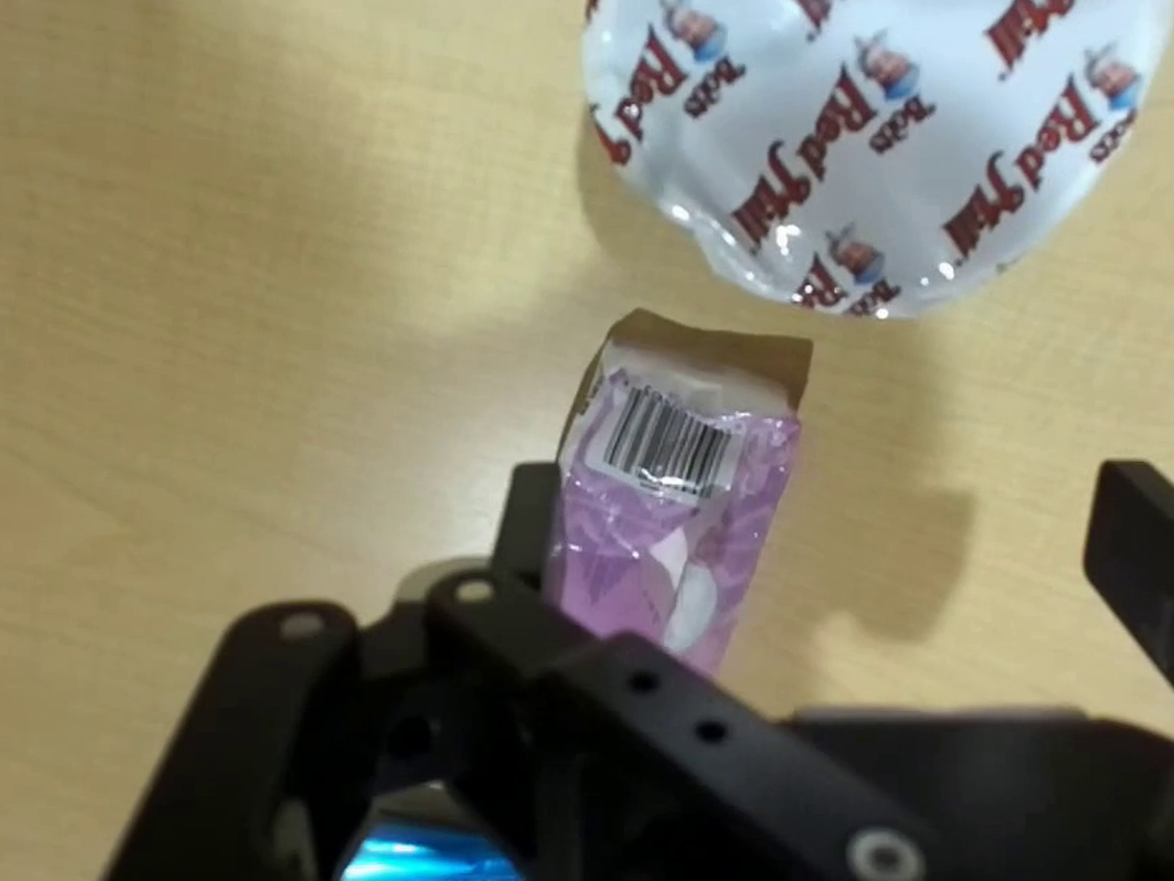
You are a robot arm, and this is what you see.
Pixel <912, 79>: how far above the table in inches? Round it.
approx. 3 inches
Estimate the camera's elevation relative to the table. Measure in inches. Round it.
approx. 10 inches
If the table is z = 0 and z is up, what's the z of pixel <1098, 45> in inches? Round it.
approx. 3 inches
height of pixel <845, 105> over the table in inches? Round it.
approx. 3 inches
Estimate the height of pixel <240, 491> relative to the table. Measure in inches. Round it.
approx. 0 inches
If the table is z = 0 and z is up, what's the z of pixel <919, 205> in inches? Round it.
approx. 3 inches
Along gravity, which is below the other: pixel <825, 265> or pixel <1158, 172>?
pixel <1158, 172>
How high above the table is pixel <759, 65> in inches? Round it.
approx. 3 inches
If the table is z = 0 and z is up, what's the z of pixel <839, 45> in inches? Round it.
approx. 3 inches
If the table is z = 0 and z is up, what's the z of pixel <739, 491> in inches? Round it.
approx. 1 inch
